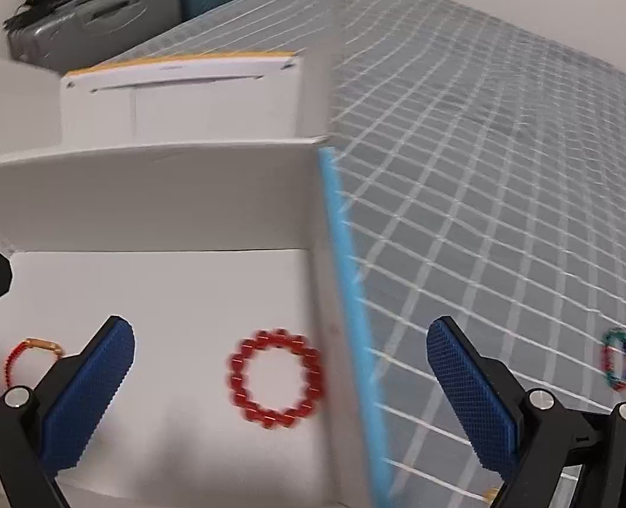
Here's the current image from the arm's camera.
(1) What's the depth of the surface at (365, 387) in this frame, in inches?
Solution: Somewhere near 5.9 in.
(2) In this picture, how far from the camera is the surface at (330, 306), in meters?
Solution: Around 0.224 m.
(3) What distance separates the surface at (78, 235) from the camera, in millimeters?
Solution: It's roughly 288 mm from the lens.
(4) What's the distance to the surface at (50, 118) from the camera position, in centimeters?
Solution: Roughly 36.9 cm from the viewpoint.
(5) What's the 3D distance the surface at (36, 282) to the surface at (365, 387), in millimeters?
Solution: They're about 320 mm apart.
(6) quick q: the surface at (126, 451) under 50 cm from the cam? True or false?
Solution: true
